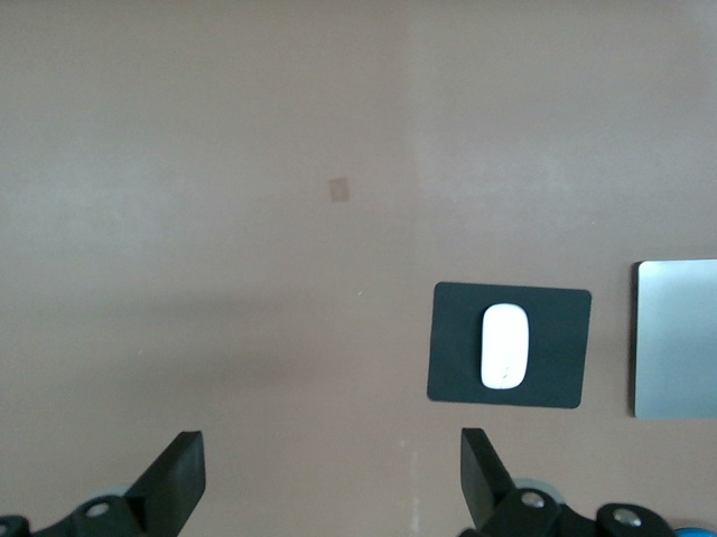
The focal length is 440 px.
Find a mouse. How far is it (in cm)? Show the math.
Location: (505, 347)
Edge pixels: (504, 303), (504, 388)
Span in pixels = 388 − 303 = 85 px
Real span ≈ 11.2 cm
Depth = focal length × real span / span in pixels = 440 × 11.2 / 85 = 58.0 cm
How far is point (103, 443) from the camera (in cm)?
60.3
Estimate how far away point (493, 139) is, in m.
0.550
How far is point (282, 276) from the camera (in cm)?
57.4
